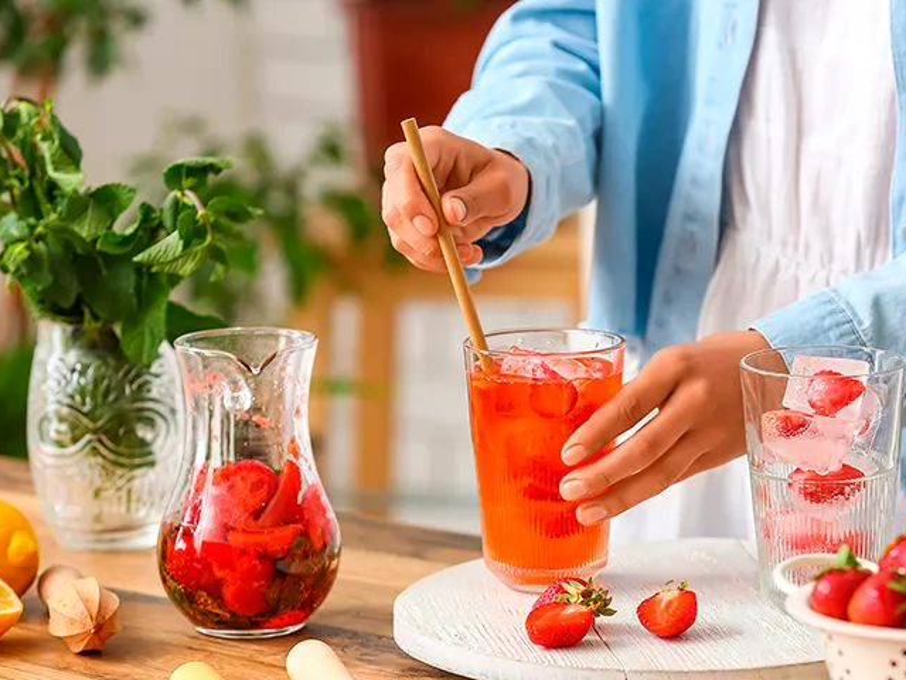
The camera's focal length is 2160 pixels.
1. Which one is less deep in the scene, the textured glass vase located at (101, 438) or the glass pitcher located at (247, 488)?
glass pitcher
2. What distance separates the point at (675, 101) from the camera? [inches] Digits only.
59.0
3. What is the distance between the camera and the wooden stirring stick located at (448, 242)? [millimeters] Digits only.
1225
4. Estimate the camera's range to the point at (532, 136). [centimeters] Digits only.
138.5
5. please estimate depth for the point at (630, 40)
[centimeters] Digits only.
146.4
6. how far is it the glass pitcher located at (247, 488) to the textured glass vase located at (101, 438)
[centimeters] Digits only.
22.6
